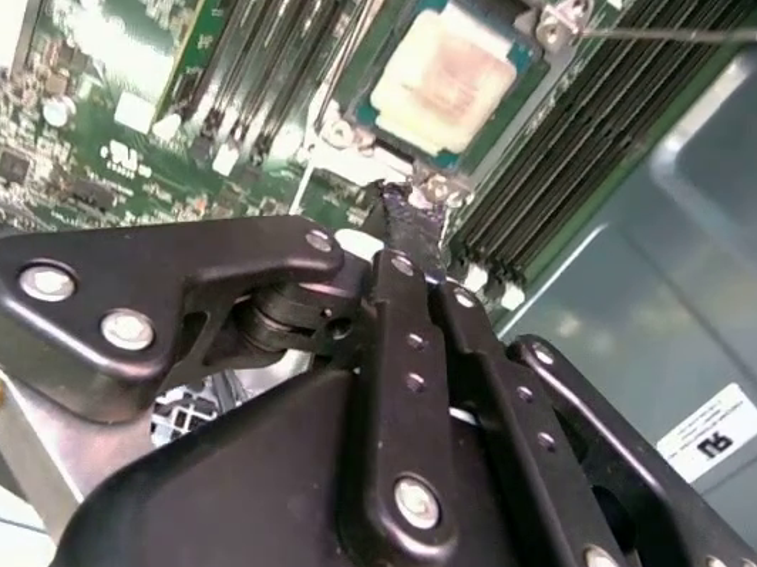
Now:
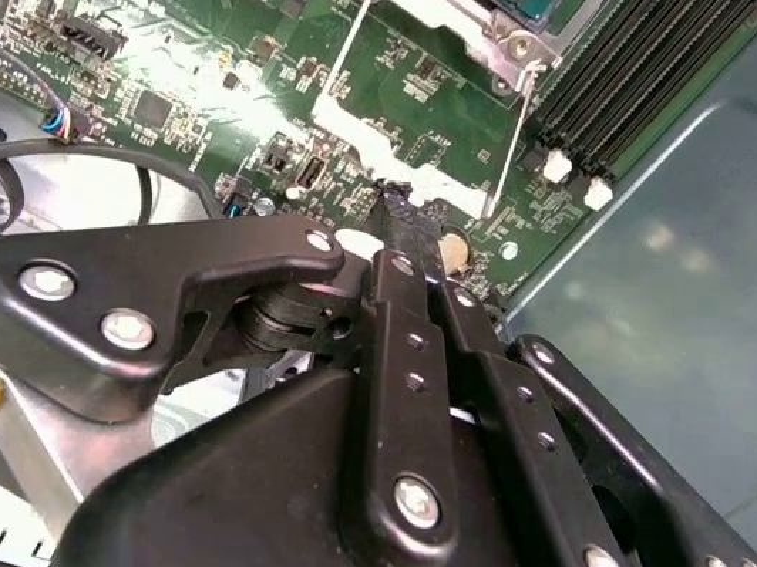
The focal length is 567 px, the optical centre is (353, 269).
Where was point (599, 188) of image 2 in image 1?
[513, 292]
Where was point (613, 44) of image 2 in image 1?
[516, 181]
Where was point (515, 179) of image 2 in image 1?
hidden
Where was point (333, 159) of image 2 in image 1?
hidden
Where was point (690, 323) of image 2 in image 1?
hidden
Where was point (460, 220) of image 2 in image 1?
hidden
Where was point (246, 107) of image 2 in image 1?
hidden
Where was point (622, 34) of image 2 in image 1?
[523, 173]
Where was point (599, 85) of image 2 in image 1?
[508, 212]
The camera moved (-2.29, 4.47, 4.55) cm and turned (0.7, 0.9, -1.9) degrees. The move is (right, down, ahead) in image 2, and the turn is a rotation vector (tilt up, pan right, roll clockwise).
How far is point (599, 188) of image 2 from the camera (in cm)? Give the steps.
Match in image 1: (513, 292)
Lens distortion: small
With the camera's turn undone = (513, 292) rotated by (-0.7, -0.9, 1.9) degrees = (503, 304)
Shift in y = 304 - 188 = 116 px
Pixels from centre = 304 - 269 = 35 px
Depth = (focal length * move down - pixels from centre * move ahead) / shift = (567 * 4.47 - 35 * 4.55) / 116 = (2534.49 - 159.25) / 116 = 2375.24 / 116 = 20.5 cm
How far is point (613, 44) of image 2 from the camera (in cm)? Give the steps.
Match in image 1: (516, 181)
Lens distortion: small
With the camera's turn undone = (516, 181) rotated by (-0.7, -0.9, 1.9) degrees = (509, 194)
Shift in y = 194 - 44 = 150 px
Pixels from centre = 194 - 269 = -75 px
Depth = (focal length * move down - pixels from centre * move ahead) / shift = (567 * 4.47 - (-75) * 4.55) / 150 = (2534.49 - (-341.25)) / 150 = 2875.74 / 150 = 19.2 cm
